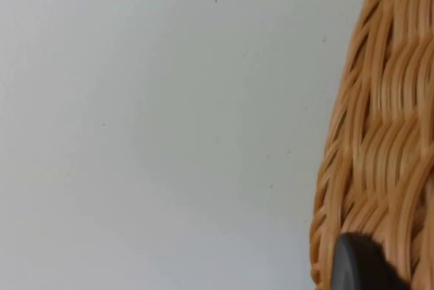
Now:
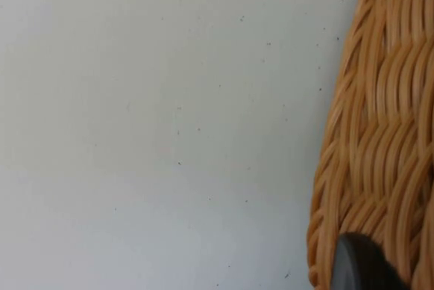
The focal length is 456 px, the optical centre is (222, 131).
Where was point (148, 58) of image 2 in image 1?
[245, 72]
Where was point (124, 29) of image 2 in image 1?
[220, 49]
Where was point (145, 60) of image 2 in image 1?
[243, 74]
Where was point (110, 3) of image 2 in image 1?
[205, 28]
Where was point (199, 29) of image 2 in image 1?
[292, 35]
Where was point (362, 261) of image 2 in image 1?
on the gripper
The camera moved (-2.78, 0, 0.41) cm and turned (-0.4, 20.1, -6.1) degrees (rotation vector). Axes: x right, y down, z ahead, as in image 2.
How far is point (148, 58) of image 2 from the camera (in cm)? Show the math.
Same point in image 1: (245, 72)
Lens distortion: small
Without the rotation = (245, 72) rotated by (0.4, -20.1, 6.1) degrees = (88, 60)
Parallax in x = 88 - 148 = -60 px
Pixels from centre = 88 - 222 = -134 px
Depth = (focal length * move right - pixels from centre * move ahead) / parallax = (456 * (-2.78) - (-134) * 0.41) / (-60) = (-1267.68 - (-54.94)) / (-60) = -1212.74 / (-60) = 20.2 cm
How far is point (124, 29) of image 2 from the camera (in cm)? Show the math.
Same point in image 1: (220, 49)
Lens distortion: small
Without the rotation = (220, 49) rotated by (0.4, -20.1, 6.1) degrees = (63, 32)
Parallax in x = 63 - 124 = -61 px
Pixels from centre = 63 - 222 = -159 px
Depth = (focal length * move right - pixels from centre * move ahead) / parallax = (456 * (-2.78) - (-159) * 0.41) / (-61) = (-1267.68 - (-65.19)) / (-61) = -1202.49 / (-61) = 19.7 cm
